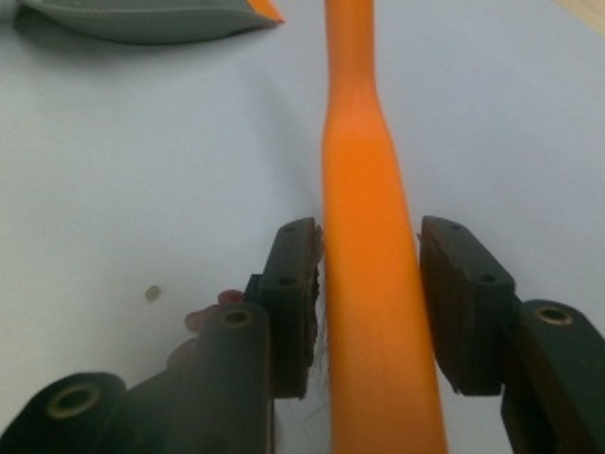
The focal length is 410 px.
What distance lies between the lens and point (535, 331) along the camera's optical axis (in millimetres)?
59

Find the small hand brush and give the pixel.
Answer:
[360,142]

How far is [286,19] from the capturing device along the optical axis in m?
0.269

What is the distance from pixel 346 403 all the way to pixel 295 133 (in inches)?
6.47

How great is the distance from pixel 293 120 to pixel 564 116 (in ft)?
0.469

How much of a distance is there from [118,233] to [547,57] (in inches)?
9.91

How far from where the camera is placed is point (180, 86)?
24.0cm

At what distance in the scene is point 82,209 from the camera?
0.197 m

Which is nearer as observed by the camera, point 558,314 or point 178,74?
point 558,314

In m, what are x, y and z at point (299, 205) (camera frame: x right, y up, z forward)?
(-0.001, 0.010, 0.189)

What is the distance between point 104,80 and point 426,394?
25.2 cm

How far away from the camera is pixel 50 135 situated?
226 mm

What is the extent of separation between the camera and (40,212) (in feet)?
0.650

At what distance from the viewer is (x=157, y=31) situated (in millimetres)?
249

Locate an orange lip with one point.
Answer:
(265, 8)

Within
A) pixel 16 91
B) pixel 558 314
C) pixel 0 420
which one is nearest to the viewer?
pixel 558 314

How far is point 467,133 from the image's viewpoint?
20.5 centimetres

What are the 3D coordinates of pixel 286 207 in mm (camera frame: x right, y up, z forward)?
(-7, 9, 189)
